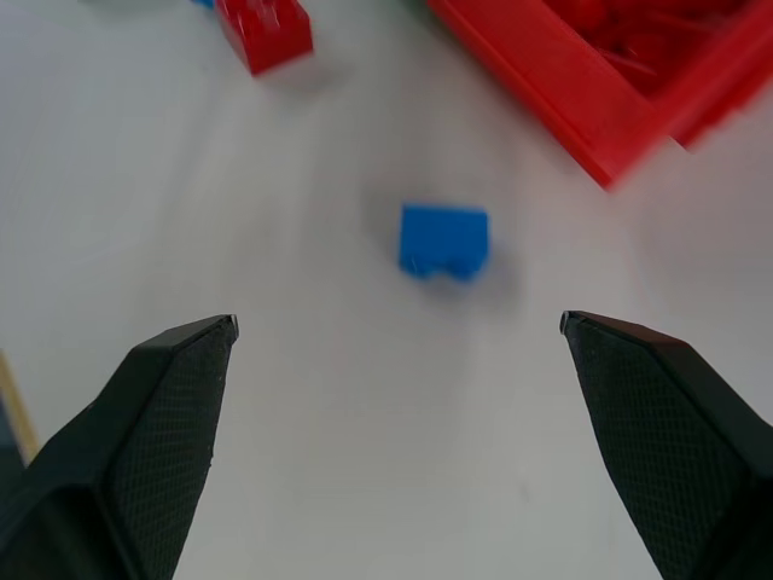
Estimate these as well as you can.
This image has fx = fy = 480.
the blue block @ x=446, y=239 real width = 3.1 cm
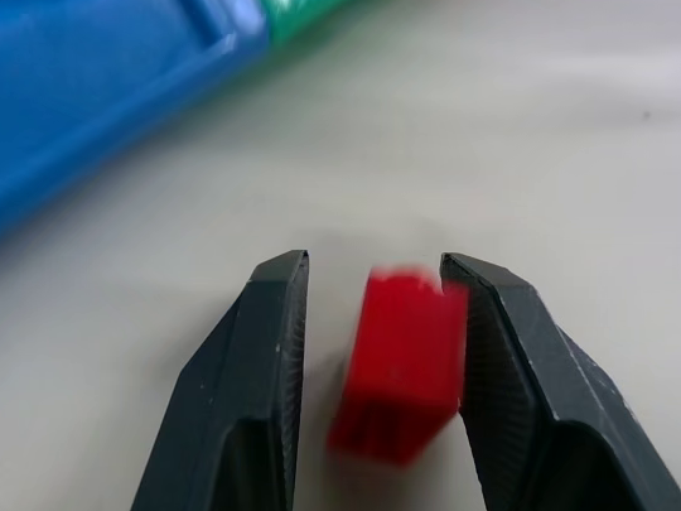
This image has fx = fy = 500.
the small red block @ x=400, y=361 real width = 1.6 cm
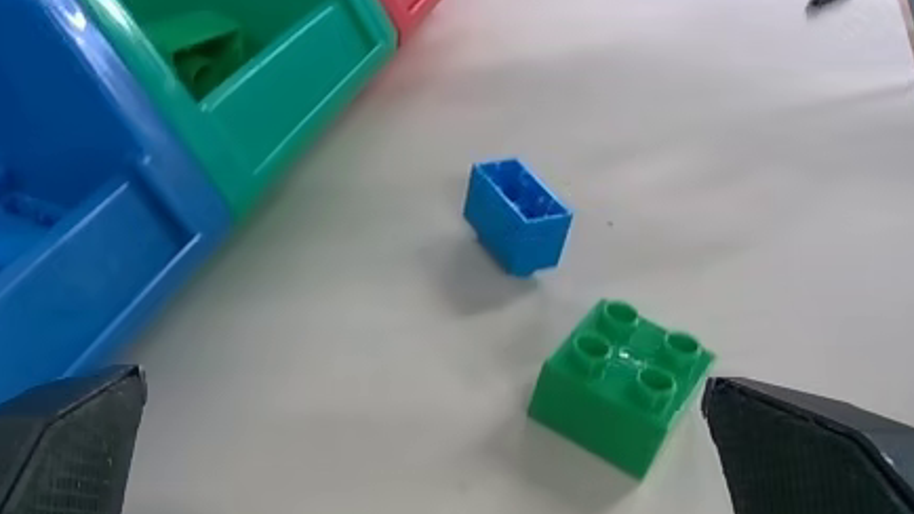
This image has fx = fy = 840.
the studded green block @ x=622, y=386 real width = 3.0 cm
